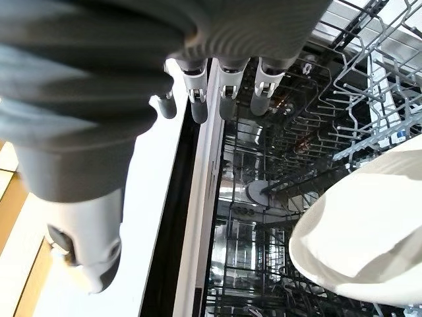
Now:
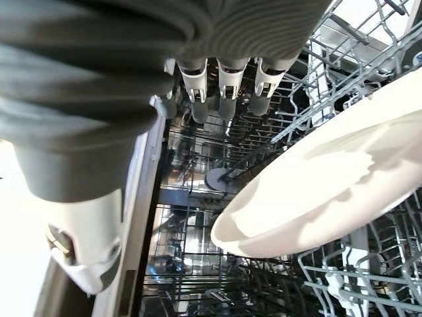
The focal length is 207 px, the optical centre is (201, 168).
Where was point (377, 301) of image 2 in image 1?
out of view
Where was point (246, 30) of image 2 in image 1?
on the gripper
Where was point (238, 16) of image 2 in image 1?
on the gripper
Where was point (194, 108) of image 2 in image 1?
on the gripper
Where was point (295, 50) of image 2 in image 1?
on the gripper
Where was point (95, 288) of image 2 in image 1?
on the gripper
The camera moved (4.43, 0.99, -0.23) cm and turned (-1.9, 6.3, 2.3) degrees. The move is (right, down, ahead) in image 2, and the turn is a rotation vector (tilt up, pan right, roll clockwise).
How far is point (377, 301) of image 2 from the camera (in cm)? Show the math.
In image 1: out of view, so can't triangulate
Depth ≈ 17.8 cm
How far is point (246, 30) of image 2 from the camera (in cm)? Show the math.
In image 1: it moves with the camera, so can't triangulate
Depth ≈ 6.3 cm
